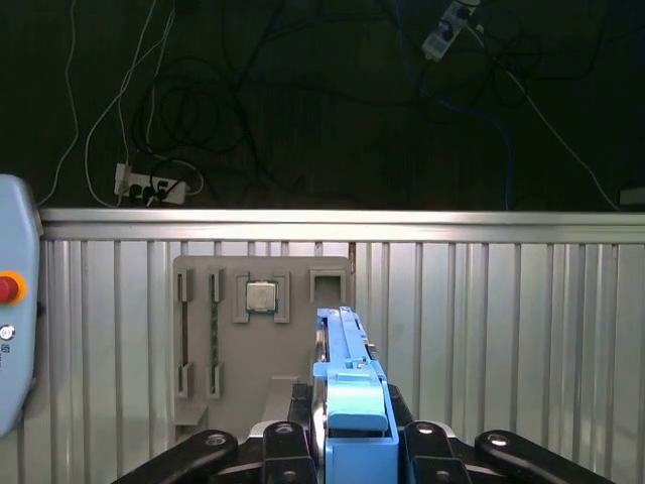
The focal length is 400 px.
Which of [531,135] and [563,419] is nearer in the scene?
[563,419]

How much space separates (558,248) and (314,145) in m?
0.941

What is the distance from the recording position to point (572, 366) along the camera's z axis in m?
0.483

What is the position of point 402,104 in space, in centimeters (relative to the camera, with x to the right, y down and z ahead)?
(26.1, -46.7, 129.8)

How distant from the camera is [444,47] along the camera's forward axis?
1287 millimetres

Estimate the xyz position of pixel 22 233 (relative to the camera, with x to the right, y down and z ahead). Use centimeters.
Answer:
(-33.0, -1.5, 43.3)

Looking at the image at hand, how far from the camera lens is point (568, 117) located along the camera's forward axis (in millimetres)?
1312

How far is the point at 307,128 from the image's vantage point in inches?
51.12

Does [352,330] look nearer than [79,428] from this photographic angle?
Yes

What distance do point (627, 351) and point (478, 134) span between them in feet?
3.197

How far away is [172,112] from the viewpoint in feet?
4.254

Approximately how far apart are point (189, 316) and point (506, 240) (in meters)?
0.386

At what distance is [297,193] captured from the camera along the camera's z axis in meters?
1.307

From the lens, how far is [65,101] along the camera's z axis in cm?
129.9

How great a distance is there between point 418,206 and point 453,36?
559mm

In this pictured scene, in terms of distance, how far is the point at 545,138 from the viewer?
131.4cm

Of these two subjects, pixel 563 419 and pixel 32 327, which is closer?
pixel 32 327

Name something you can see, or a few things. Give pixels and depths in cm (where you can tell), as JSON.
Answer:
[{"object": "disk", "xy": [348, 368]}, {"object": "ribbed table", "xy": [504, 334], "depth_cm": 48.0}]
